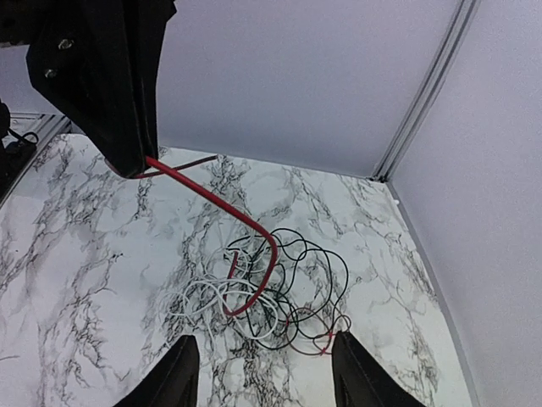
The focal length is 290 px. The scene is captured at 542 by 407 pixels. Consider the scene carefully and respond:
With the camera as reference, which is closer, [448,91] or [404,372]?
[404,372]

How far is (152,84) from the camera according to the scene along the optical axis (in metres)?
0.105

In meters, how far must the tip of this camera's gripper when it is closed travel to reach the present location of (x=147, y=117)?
0.098

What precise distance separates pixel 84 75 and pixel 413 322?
45.6 cm

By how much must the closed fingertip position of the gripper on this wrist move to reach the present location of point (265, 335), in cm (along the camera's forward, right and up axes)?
(21.4, 0.1, -10.0)

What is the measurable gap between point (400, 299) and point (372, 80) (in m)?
0.407

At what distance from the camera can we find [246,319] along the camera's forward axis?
31.9cm

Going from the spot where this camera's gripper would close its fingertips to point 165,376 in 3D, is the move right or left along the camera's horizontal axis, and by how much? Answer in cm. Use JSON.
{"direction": "left", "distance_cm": 2.8}

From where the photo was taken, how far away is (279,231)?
433mm

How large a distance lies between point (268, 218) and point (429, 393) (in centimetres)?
34.9

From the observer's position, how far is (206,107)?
54.0cm

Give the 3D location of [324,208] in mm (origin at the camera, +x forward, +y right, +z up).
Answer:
(499, 106, -13)

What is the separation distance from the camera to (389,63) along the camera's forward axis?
492 millimetres

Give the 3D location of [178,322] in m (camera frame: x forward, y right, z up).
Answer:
(0.294, -0.094, -0.134)

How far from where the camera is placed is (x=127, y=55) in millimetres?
87

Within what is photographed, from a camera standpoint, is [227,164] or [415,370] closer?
[415,370]

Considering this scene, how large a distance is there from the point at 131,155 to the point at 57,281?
286 mm

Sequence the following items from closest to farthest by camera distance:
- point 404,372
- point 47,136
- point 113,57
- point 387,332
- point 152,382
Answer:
point 152,382 → point 113,57 → point 404,372 → point 387,332 → point 47,136

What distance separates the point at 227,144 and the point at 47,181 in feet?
1.177

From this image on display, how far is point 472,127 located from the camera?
0.413 meters

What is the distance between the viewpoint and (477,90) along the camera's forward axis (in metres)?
0.398

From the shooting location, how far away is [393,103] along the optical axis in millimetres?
554

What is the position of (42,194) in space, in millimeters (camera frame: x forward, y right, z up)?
(362, -342, 10)

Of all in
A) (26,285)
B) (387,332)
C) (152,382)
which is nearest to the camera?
(152,382)

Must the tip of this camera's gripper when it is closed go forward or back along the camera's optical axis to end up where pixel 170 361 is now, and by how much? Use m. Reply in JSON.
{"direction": "back", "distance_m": 0.020}

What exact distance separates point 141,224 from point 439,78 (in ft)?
2.001

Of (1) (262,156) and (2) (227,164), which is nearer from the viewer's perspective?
(2) (227,164)
